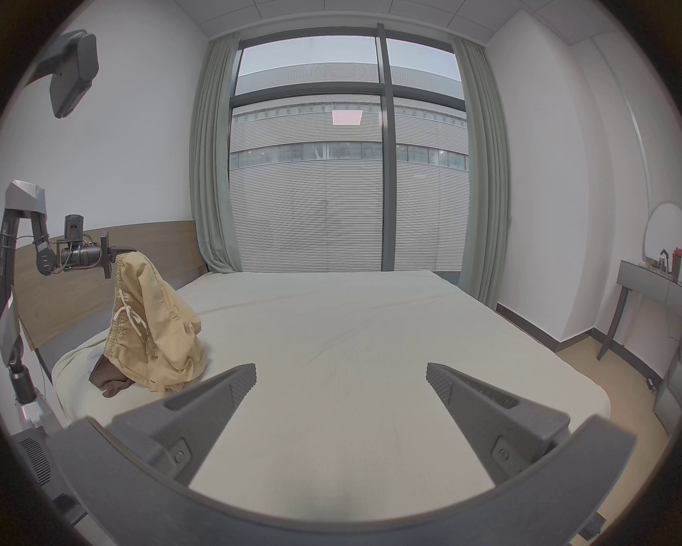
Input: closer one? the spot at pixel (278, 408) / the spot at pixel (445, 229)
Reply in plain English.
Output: The spot at pixel (278, 408).
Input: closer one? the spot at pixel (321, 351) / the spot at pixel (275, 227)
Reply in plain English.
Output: The spot at pixel (321, 351).
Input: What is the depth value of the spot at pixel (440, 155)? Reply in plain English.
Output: Roughly 4.2 ft.
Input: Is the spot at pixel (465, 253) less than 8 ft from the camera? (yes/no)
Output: Yes
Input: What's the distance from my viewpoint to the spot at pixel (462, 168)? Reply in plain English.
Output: It's 4.2 ft away.
